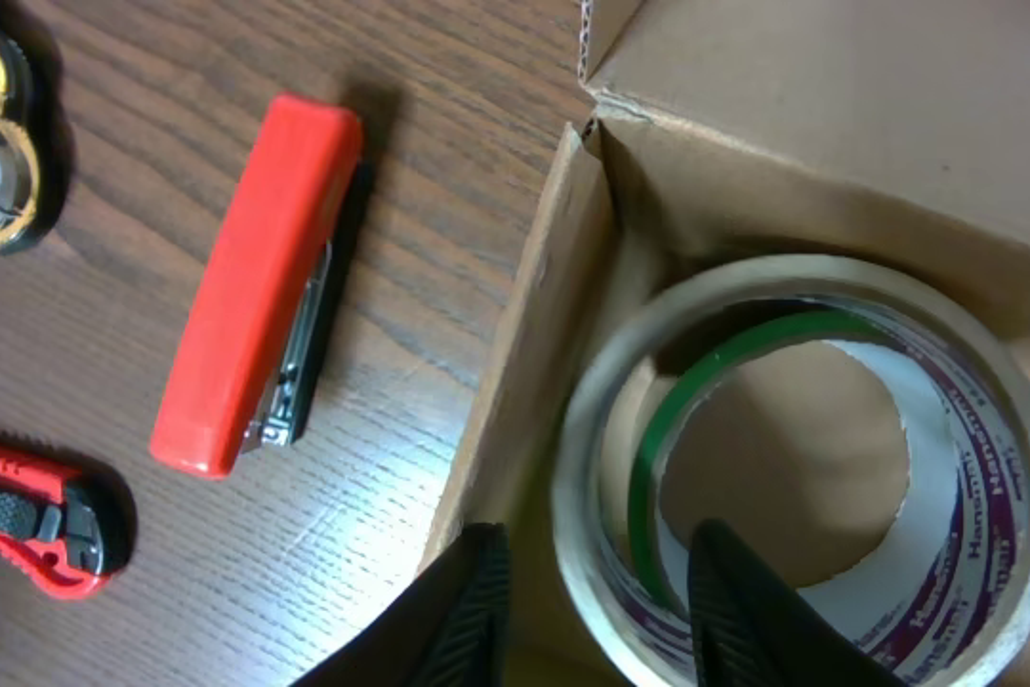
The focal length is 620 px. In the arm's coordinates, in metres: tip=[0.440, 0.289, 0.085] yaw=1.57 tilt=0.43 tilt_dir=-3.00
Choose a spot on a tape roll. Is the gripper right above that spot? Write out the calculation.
Tape roll: pixel (933, 333)
Spot straight below the gripper: (615, 456)
Error right in the image ≈ 0.064 m
Error up in the image ≈ 0.037 m
Image right, in the arm's axes = (cos(yaw), sin(yaw)) = (cos(1.57), sin(1.57)) = (0.001, 1.000)
Image up, in the arm's axes = (-sin(yaw), cos(yaw)) = (-1.000, 0.001)
Move = error right × image right + error up × image up = 0.064 × (0.001, 1.000) + 0.037 × (-1.000, 0.001) = (-0.037, 0.064) m
New position = tip + move = (0.440, 0.289) + (-0.037, 0.064) = (0.403, 0.353) m
Length of the move = √((-0.037)² + 0.064²) = 0.074 m
Lined up (within 0.02 m)? 0.074 ≥ 0.02, so no
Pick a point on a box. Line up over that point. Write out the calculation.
Box: pixel (950, 140)
Spot straight below the gripper: (615, 456)
Error right in the image ≈ 0.055 m
Error up in the image ≈ 0.067 m
Image right, in the arm's axes = (cos(yaw), sin(yaw)) = (cos(1.57), sin(1.57)) = (0.001, 1.000)
Image up, in the arm's axes = (-sin(yaw), cos(yaw)) = (-1.000, 0.001)
Move = error right × image right + error up × image up = 0.055 × (0.001, 1.000) + 0.067 × (-1.000, 0.001) = (-0.067, 0.055) m
New position = tip + move = (0.440, 0.289) + (-0.067, 0.055) = (0.373, 0.344) m
Length of the move = √((-0.067)² + 0.055²) = 0.087 m
Already lined up (within 0.02 m)? 0.087 ≥ 0.02, so no
